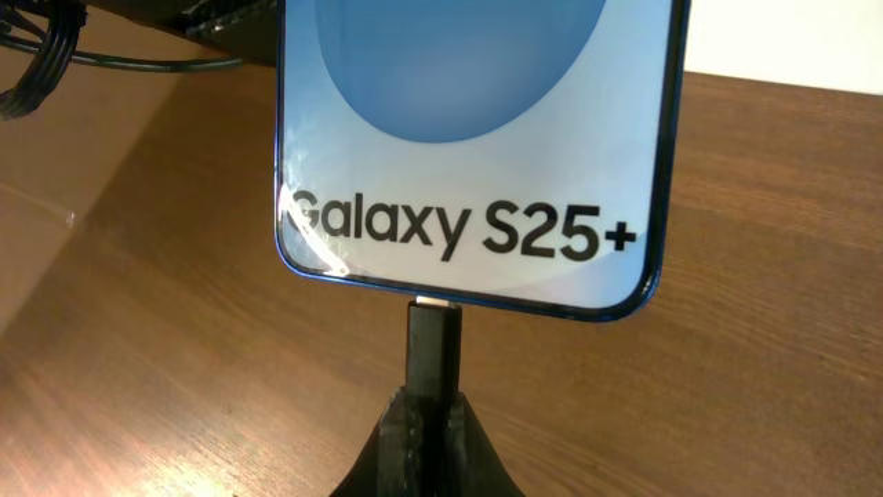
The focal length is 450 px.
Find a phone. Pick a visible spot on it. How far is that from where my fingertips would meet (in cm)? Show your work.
Where the fingertips would meet: pixel (436, 411), depth ≈ 9.5 cm
Phone: pixel (476, 126), depth ≈ 7.2 cm
Ahead = object depth − fingertip depth = 7.2 − 9.5 = -2.3 cm
Right of the fingertips ≈ 0.6 cm
Down from the fingertips ≈ -5.4 cm
Distance = √(ahead² + right² + down²) = √((-2.3)² + 0.6² + (-5.4)²) = 5.9 cm
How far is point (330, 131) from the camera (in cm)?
8.0
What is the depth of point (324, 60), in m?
0.078
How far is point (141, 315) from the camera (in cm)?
56.7
